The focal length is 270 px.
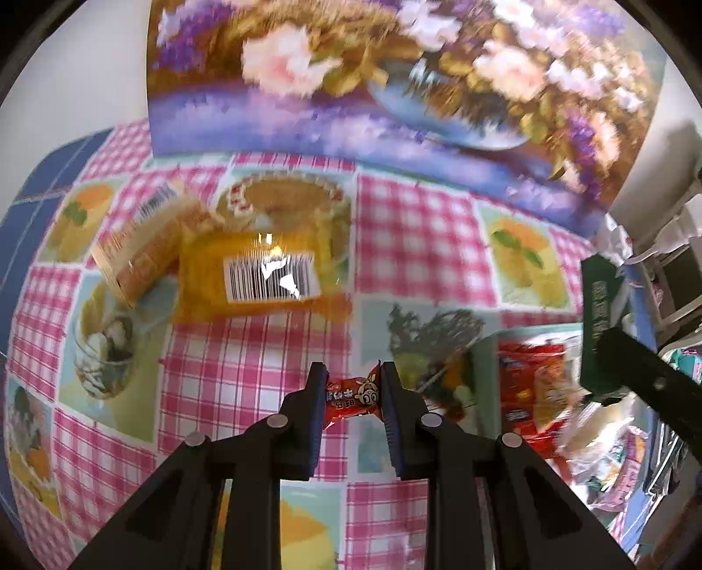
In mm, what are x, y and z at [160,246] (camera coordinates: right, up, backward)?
(-127, 37, -145)

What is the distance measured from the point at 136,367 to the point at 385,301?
181 millimetres

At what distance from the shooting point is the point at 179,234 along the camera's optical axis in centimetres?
15.3

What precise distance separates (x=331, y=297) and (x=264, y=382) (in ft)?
0.23

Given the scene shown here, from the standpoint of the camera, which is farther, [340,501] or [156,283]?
[156,283]

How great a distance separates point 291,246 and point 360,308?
0.07 meters

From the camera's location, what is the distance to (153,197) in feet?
0.47

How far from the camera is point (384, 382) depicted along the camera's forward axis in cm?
10.6

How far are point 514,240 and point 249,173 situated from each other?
0.881 feet

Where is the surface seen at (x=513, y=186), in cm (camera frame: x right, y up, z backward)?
(18.3, 12.9, -24.0)

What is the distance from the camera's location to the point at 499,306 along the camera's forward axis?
0.20 m

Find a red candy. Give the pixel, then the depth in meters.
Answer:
(351, 397), 0.110 meters

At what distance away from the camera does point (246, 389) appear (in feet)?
0.48

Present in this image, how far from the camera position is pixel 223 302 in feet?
0.43

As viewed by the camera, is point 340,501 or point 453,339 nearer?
point 340,501

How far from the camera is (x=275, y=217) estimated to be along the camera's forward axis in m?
0.20

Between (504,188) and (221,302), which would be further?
(504,188)

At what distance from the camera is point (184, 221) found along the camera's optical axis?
0.502 feet
